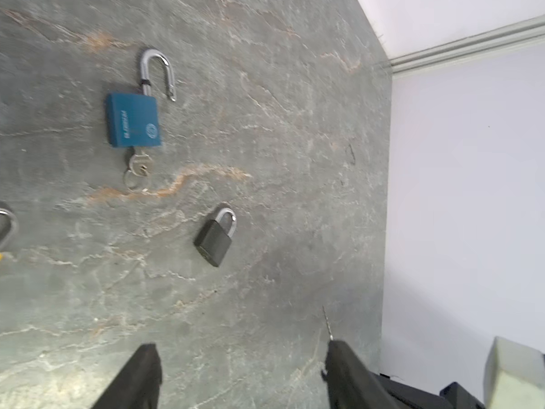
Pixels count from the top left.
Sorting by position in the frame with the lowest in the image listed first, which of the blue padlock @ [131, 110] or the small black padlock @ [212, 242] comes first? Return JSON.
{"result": "the small black padlock"}
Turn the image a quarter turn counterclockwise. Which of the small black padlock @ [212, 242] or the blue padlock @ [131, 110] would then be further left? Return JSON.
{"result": "the blue padlock"}
